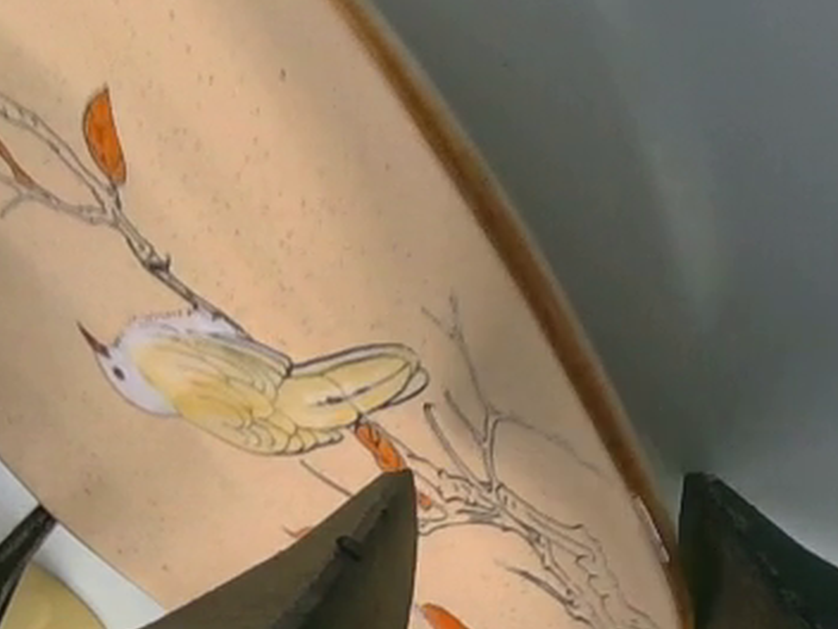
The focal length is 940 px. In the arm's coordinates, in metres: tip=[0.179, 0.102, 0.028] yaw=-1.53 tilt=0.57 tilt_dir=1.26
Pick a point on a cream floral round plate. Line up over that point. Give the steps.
Cream floral round plate: pixel (129, 167)
Spot straight below the gripper: (548, 483)
Offset right in the picture ≈ -0.086 m
Offset up in the picture ≈ 0.034 m
Picture right, in the arm's axes = (cos(yaw), sin(yaw)) = (cos(-1.53), sin(-1.53)) = (0.041, -0.999)
Picture up, in the arm's axes = (-sin(yaw), cos(yaw)) = (0.999, 0.041)
Move = offset right · picture right + offset up · picture up = -0.086 · (0.041, -0.999) + 0.034 · (0.999, 0.041) = (0.030, 0.087) m
Goal = tip + move = (0.179, 0.102) + (0.030, 0.087) = (0.209, 0.189) m
Distance to move = √(0.030² + 0.087²) = 0.092 m
Lined up already (within 0.02 m)? 0.092 ≥ 0.02, so no
